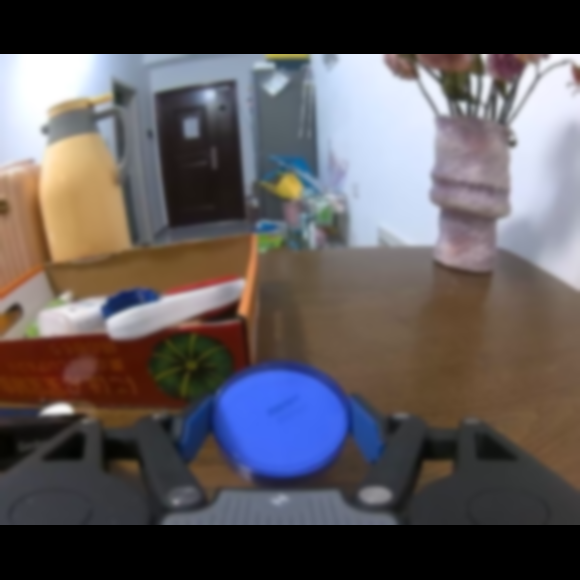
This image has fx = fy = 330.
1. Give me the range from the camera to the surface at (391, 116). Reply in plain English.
About 1.157 m.
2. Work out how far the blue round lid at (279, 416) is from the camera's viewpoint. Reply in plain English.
That's 0.127 m.
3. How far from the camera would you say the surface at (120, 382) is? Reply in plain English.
Somewhere near 0.202 m.
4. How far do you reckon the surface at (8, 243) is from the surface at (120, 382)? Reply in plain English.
Approximately 0.394 m.
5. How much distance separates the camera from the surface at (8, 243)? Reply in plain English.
Maybe 0.370 m.
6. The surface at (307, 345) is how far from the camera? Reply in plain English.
It's roughly 0.291 m from the lens.
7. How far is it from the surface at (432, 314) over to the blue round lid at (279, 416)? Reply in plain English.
It comes to 0.267 m.
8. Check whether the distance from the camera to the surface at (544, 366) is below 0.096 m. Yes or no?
No
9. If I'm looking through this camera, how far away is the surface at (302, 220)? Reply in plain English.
Its depth is about 2.275 m.
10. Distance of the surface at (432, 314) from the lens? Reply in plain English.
About 0.337 m.
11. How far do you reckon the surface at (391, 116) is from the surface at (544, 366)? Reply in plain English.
Best guess: 1.222 m.
